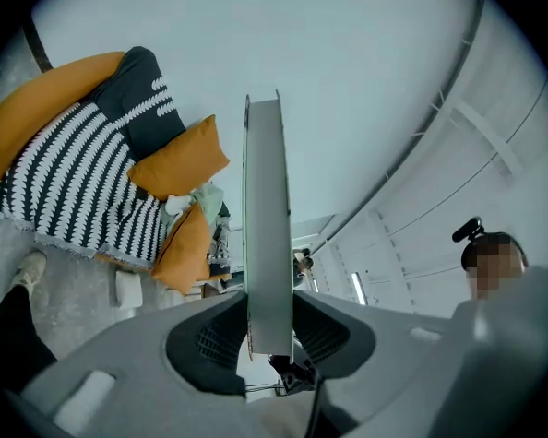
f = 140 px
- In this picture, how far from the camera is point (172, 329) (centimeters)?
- From where the picture was taken, point (172, 329) is about 4.8 cm away.
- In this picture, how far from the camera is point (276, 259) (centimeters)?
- From where the picture was taken, point (276, 259) is about 10.3 cm away.
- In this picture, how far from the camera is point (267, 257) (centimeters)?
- From where the picture was taken, point (267, 257) is about 10.4 cm away.
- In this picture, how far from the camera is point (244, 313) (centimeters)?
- From where the picture was taken, point (244, 313) is about 9.5 cm away.
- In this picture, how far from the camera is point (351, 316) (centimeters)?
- From where the picture was taken, point (351, 316) is about 5.9 cm away.
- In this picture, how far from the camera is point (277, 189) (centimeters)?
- From where the picture was taken, point (277, 189) is about 11.1 cm away.
